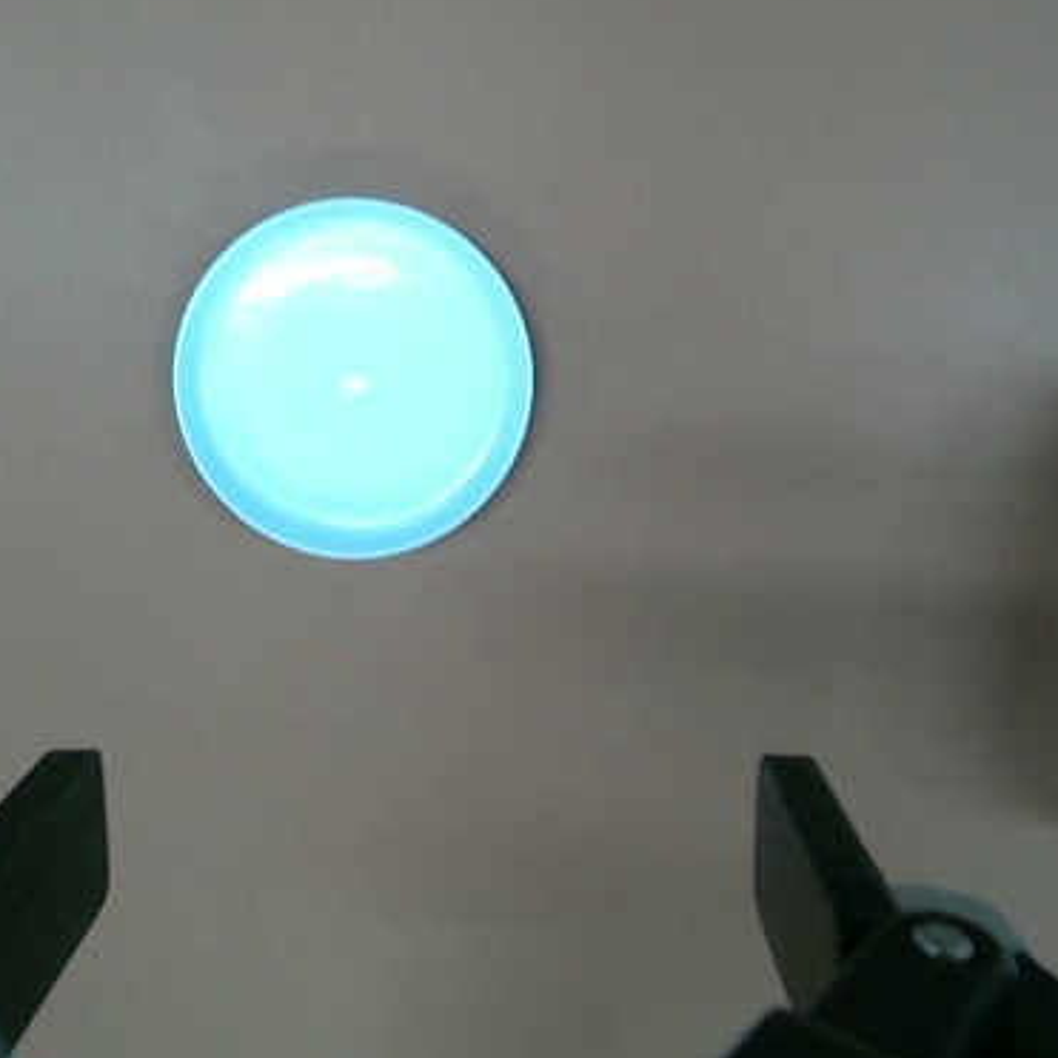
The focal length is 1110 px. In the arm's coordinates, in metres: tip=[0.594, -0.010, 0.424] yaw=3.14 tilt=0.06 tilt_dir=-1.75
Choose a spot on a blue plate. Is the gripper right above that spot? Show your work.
Blue plate: pixel (355, 360)
Where the gripper would land: (473, 499)
Error right in the picture ≈ -0.061 m
Error up in the picture ≈ 0.074 m
Picture right, in the arm's axes = (cos(yaw), sin(yaw)) = (cos(3.14), sin(3.14)) = (-1.000, 0.002)
Picture up, in the arm's axes = (-sin(yaw), cos(yaw)) = (-0.002, -1.000)
Move = error right · picture right + error up · picture up = -0.061 · (-1.000, 0.002) + 0.074 · (-0.002, -1.000) = (0.061, -0.074) m
Target = tip + move = (0.594, -0.010) + (0.061, -0.074) = (0.655, -0.084) m
Distance to move = √(0.061² + (-0.074)²) = 0.096 m
Lined up (within 0.02 m)? 0.096 ≥ 0.02, so no
